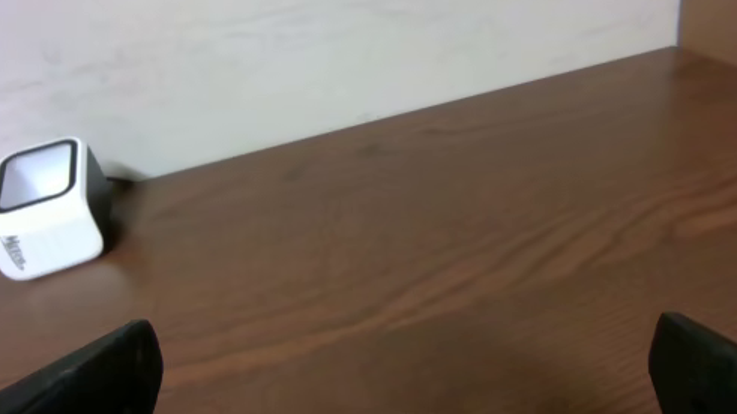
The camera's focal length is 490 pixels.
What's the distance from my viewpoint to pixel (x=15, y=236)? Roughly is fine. about 17 inches
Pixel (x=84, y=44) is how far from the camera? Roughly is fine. about 20 inches
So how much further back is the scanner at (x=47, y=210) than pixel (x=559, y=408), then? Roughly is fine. about 7 inches
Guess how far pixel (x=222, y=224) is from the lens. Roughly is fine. about 19 inches
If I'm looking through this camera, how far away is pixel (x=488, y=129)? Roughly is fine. about 22 inches
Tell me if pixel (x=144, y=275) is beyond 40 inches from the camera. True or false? false
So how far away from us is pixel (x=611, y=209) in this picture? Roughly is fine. about 15 inches
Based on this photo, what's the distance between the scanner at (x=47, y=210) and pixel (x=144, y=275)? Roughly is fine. about 4 inches
